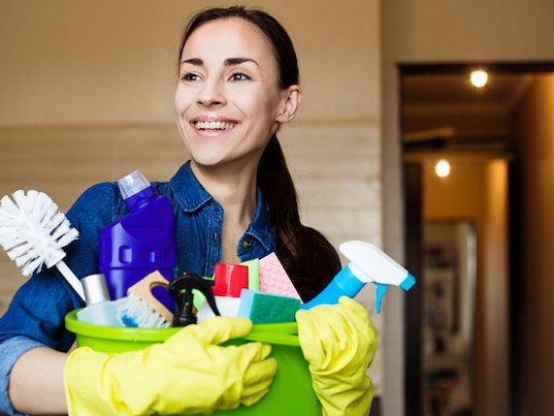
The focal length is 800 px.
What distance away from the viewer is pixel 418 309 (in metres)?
4.42

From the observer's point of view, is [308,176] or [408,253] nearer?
[308,176]

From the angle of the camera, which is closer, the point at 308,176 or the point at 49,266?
the point at 49,266

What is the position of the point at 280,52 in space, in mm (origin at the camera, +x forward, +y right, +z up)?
(1042, 4, 203)

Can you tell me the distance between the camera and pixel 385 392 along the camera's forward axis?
111 inches

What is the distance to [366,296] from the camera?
246 cm

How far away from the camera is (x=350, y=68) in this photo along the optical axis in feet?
8.13

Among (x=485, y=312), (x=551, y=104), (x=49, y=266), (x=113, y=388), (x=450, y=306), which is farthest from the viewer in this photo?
(x=450, y=306)

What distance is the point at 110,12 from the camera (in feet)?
8.38

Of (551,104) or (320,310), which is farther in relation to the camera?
(551,104)

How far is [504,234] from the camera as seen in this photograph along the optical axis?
16.0 ft

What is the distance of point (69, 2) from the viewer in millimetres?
2568

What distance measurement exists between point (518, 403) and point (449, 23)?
257 cm

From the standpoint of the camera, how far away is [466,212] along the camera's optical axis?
260 inches

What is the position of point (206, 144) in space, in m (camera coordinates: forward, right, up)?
(0.98, -0.09, 0.08)

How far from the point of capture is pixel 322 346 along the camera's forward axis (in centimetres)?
70

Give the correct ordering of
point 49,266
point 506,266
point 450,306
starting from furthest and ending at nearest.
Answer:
point 450,306
point 506,266
point 49,266

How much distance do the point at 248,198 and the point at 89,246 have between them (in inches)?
10.7

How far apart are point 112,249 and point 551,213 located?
337 centimetres

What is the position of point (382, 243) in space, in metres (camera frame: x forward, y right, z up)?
(2.45, 0.32, -0.11)

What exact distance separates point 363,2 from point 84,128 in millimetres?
963

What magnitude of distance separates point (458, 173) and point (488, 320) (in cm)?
134

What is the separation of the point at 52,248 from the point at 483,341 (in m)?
5.74
